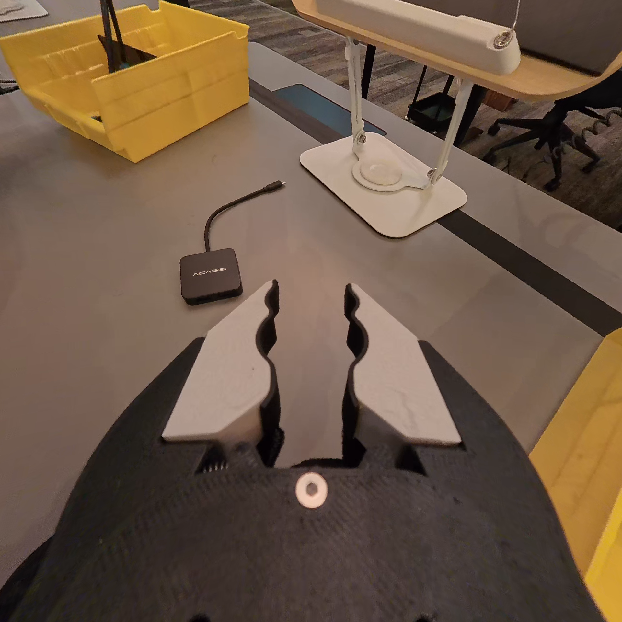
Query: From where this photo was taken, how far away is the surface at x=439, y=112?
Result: approx. 1.665 metres
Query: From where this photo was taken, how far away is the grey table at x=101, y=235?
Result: approx. 0.320 metres
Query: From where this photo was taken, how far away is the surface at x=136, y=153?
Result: approx. 0.390 metres
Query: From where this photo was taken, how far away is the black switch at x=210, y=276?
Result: approx. 0.280 metres
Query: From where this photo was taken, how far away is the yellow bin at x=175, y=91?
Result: approx. 0.384 metres
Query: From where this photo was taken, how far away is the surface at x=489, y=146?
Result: approx. 1.774 metres
